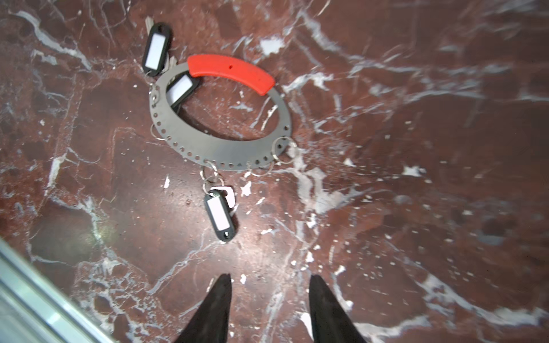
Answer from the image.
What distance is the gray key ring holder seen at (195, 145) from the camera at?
Maybe 180 mm.

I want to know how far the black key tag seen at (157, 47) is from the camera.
Maybe 186 mm.

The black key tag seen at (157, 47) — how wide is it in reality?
About 22 mm across.

